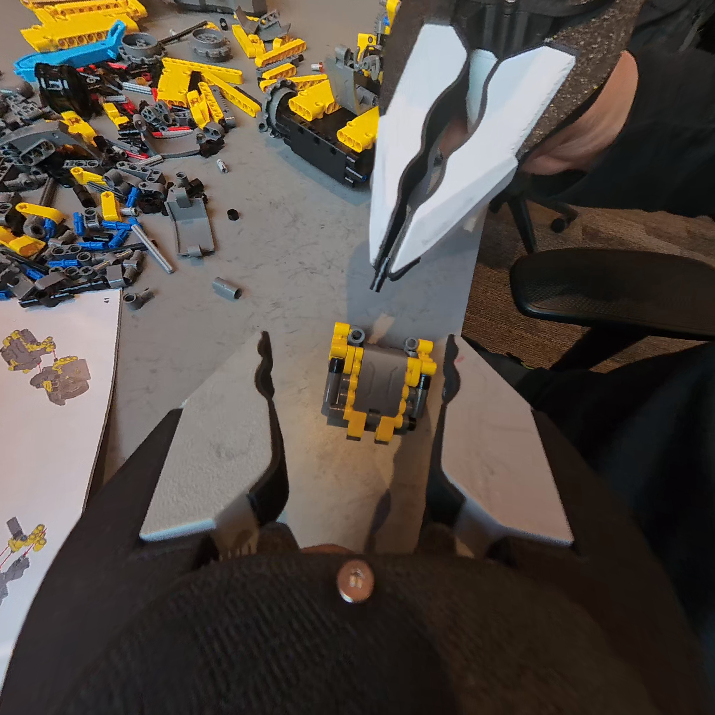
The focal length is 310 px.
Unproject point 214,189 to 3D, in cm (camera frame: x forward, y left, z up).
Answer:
(24.2, 10.9, 12.9)

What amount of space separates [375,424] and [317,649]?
0.418 ft

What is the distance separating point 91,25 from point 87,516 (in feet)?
1.445

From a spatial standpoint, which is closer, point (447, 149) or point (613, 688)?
point (613, 688)

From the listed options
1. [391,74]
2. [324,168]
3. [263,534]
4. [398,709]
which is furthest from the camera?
[324,168]

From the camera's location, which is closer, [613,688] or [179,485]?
[613,688]

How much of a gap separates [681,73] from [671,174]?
5.5cm

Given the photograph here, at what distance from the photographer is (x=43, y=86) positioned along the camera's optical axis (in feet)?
0.765

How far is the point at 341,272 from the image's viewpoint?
8.74 inches

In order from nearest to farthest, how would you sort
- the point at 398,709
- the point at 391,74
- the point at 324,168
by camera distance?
the point at 398,709 < the point at 391,74 < the point at 324,168

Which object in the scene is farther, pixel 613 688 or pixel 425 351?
pixel 425 351

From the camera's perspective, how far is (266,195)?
0.246m

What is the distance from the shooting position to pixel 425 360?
0.174m

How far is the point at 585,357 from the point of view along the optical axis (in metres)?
0.430

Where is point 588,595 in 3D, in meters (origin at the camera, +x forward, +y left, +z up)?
(0.051, -0.038, -0.039)

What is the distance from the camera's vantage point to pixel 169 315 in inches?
7.49

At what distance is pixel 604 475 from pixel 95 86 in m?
0.469

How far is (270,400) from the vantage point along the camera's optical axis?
0.105 meters

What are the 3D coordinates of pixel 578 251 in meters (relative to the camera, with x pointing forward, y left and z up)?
(0.313, -0.221, 0.106)

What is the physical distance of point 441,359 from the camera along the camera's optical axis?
7.91 inches

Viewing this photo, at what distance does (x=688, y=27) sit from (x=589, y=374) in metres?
0.863

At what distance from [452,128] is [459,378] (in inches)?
5.95

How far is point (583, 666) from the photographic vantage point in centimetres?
4.1
